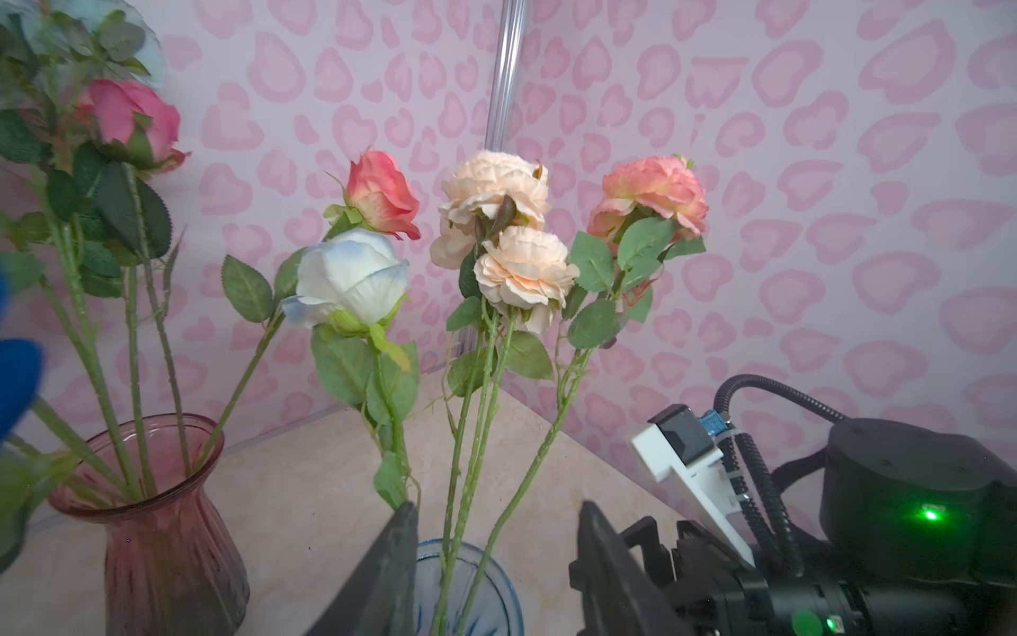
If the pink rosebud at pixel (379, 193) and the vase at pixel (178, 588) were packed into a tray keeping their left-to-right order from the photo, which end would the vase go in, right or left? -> left
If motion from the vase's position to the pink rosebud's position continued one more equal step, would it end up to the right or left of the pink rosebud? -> right
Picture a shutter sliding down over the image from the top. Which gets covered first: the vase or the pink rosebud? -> the pink rosebud
